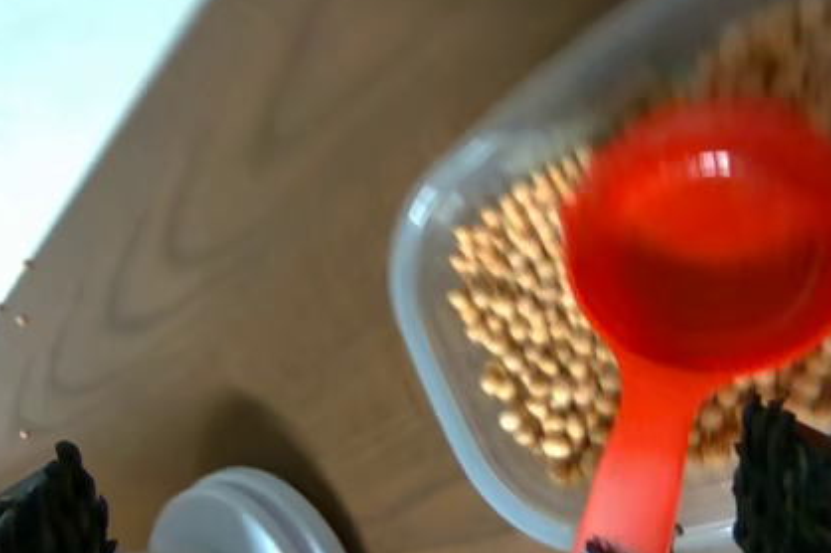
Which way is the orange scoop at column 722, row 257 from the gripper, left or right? right
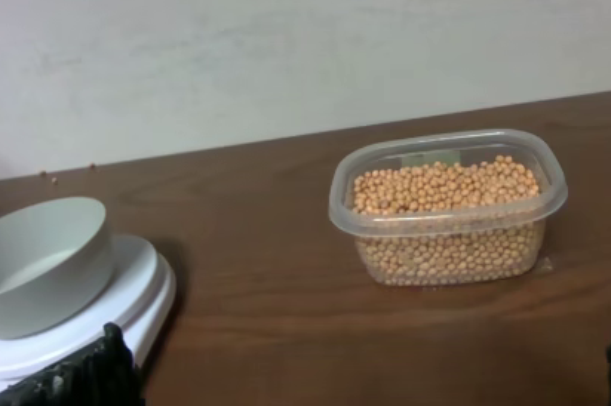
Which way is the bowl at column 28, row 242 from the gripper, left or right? left
